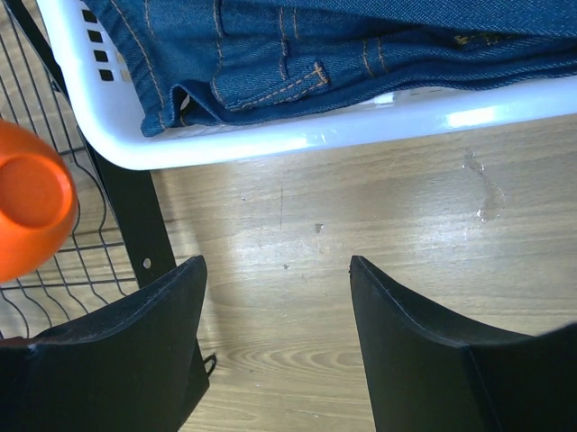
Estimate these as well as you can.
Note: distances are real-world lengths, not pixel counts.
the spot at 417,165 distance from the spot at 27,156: 25.5cm.
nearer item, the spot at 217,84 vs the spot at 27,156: The spot at 217,84.
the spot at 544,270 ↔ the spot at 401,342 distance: 22.6cm.
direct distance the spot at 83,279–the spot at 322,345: 27.0cm.
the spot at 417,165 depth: 25.1cm.
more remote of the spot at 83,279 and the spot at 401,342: The spot at 83,279.
